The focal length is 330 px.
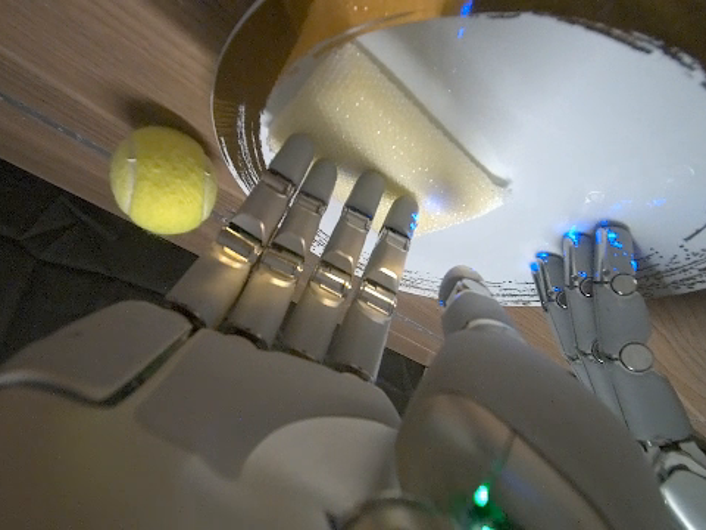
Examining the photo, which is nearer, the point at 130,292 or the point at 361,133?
the point at 361,133

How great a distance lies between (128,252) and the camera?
501mm

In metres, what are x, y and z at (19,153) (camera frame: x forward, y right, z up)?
(0.342, -0.385, 0.119)

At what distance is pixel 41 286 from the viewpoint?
0.429 m

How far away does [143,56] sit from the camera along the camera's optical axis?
0.158 m

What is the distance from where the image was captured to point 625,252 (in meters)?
0.164

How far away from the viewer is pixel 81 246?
464 millimetres

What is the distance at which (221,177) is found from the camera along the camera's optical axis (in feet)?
0.826

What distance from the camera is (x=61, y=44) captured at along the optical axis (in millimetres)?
167

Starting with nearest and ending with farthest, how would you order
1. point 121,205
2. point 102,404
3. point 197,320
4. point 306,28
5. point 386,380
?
1. point 102,404
2. point 197,320
3. point 306,28
4. point 121,205
5. point 386,380

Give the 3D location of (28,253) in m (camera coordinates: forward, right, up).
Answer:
(0.424, -0.468, 0.015)

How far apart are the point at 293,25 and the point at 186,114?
11.3 cm

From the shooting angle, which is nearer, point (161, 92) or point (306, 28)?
point (306, 28)

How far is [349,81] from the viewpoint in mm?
114

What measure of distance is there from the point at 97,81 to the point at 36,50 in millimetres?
34

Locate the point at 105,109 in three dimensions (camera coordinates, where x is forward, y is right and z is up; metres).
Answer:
(0.213, -0.172, 0.099)

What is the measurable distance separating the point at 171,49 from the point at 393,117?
0.113m

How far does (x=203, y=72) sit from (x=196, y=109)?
1.32 inches

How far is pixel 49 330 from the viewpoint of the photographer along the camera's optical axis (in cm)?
42.9

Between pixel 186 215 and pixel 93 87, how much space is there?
93 mm

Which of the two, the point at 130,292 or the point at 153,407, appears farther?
the point at 130,292

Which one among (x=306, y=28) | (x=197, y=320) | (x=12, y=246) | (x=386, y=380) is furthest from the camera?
(x=386, y=380)

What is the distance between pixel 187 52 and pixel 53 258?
477 mm
